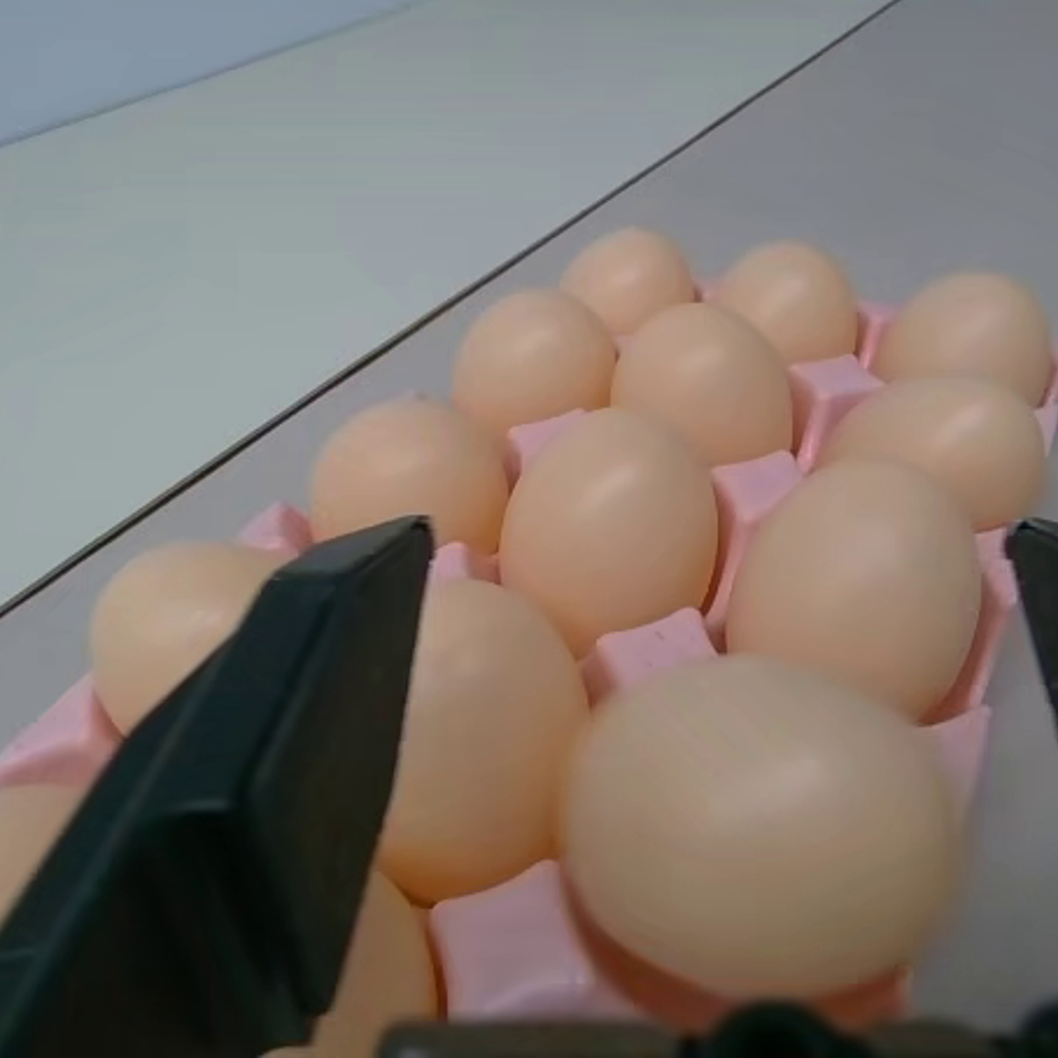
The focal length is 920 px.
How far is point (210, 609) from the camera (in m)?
0.139
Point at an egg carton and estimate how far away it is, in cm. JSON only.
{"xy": [523, 954], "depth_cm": 10.5}
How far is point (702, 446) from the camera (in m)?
0.182
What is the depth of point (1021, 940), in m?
0.137
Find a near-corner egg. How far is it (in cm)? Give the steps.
Pixel: (697, 369)
Opposite edges: (634, 334), (790, 431)
Apparent size = √((790 − 634)² + (431 − 334)²) = 184 px
Physical size ≈ 3.8 cm
Depth = focal length × physical size ÷ apparent size = 920 × 3.8 ÷ 184 = 19.0 cm
